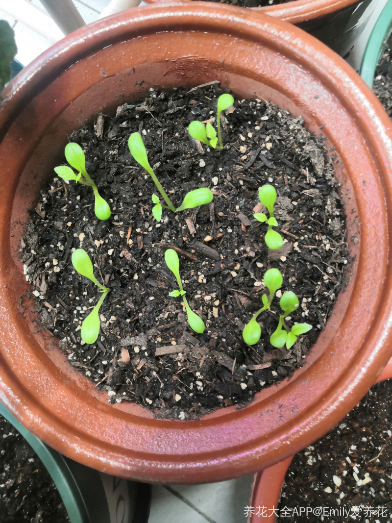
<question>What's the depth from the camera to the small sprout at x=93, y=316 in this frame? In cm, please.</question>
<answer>21.1 cm.</answer>
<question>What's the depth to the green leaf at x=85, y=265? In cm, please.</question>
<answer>20.7 cm.</answer>
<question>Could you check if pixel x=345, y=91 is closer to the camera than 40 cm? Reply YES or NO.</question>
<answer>YES.</answer>
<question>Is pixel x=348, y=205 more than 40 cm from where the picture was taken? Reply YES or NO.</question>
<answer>NO.</answer>
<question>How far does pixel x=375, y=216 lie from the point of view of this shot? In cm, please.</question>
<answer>21.2 cm.</answer>
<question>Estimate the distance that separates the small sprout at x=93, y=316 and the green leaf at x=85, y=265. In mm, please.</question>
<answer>26 mm.</answer>
